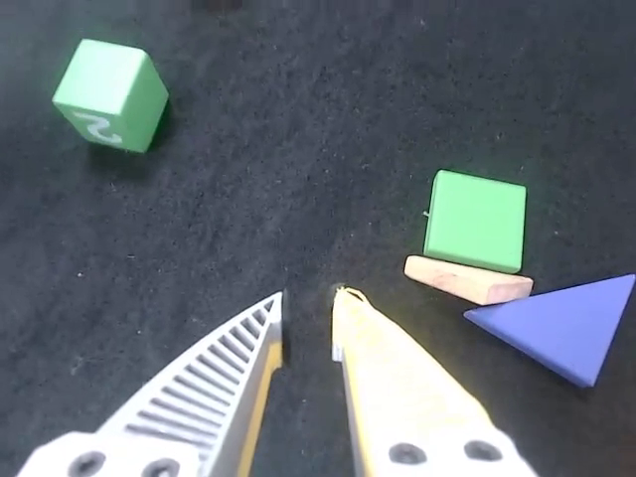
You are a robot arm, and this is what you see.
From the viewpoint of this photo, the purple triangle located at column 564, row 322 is 157 mm away.
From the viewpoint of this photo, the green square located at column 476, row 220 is 169 mm away.
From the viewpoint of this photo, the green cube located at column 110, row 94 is 163 mm away.
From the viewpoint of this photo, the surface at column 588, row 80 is 195 mm away.
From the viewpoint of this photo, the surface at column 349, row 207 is 178 mm away.
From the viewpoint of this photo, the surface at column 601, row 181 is 181 mm away.
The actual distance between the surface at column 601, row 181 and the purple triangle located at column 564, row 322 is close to 63 mm.
